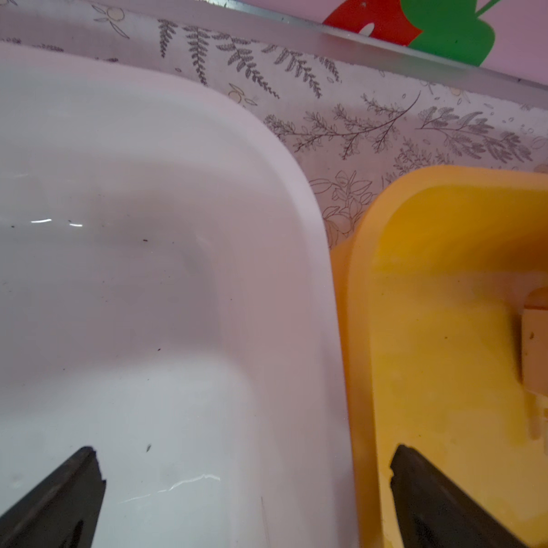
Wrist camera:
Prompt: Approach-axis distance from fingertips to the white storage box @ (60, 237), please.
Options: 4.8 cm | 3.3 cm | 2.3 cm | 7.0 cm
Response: 7.0 cm

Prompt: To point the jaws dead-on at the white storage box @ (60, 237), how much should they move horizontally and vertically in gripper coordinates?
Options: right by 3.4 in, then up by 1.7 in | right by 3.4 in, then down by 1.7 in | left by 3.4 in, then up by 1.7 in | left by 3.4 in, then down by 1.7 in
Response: left by 3.4 in, then up by 1.7 in

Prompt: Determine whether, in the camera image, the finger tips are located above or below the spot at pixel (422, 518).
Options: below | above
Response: above

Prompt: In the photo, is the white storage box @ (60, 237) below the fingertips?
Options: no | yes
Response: no

